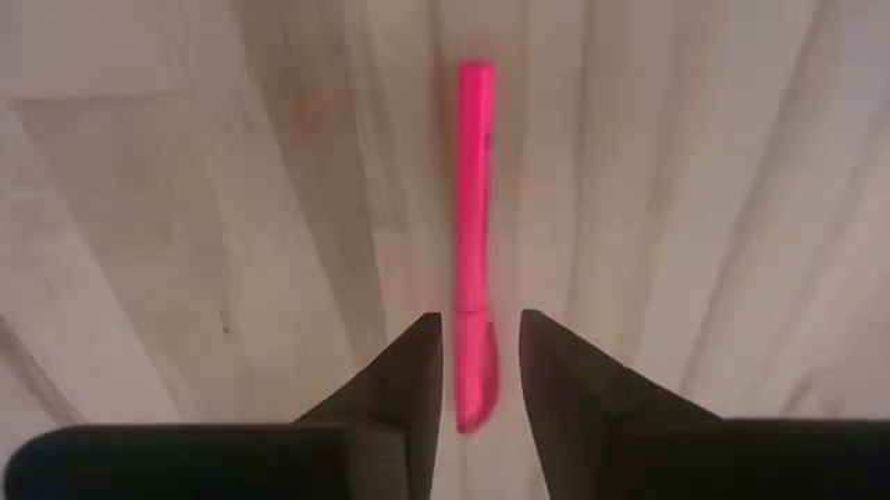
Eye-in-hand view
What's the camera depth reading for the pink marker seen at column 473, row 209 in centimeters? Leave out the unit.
13.4
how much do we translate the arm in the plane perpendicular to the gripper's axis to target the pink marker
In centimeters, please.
0.1 left / 2.1 up
